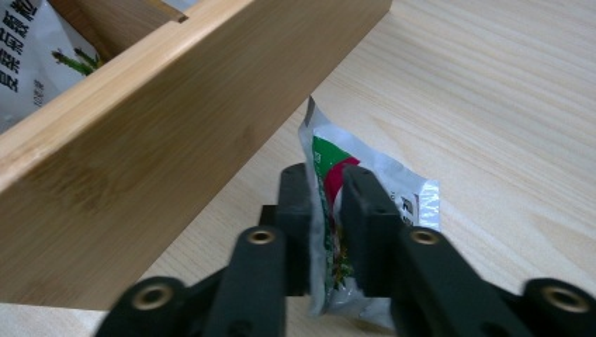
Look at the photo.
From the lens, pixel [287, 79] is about 5.3 in away.
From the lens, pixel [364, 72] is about 7.0 in away.
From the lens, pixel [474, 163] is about 5.9 in away.
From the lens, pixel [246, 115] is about 4.8 in away.
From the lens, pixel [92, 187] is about 3.0 in away.
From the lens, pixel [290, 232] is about 2.9 in away.
